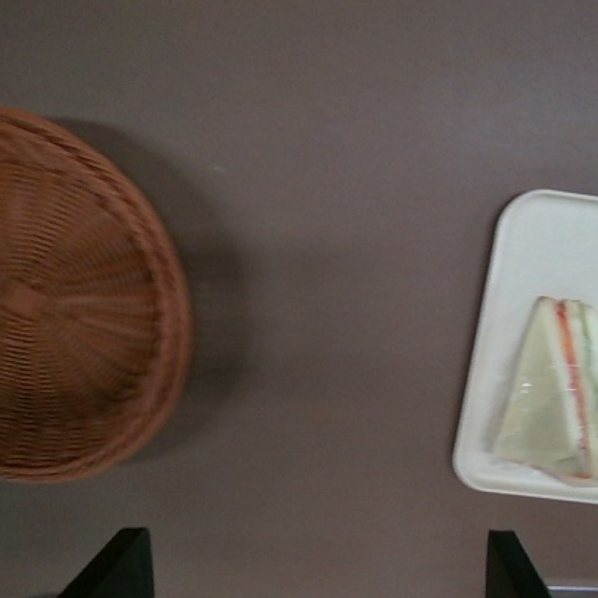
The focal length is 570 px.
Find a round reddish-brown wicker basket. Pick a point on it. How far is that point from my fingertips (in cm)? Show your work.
Where the fingertips would meet: pixel (323, 538), depth ~ 16.3 cm
Round reddish-brown wicker basket: pixel (43, 324), depth ~ 47.0 cm
Forward = object depth - fingertip depth = 47.0 - 16.3 = 30.7 cm
Right of the fingertips ~ -25.5 cm
Down from the fingertips ~ -7.8 cm
Distance = sqrt(forward**2 + right**2 + down**2) = sqrt(30.7**2 + (-25.5)**2 + (-7.8)**2) = 40.7 cm
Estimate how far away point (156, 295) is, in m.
0.460
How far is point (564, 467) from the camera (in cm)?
41.0
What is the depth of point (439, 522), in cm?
54.1
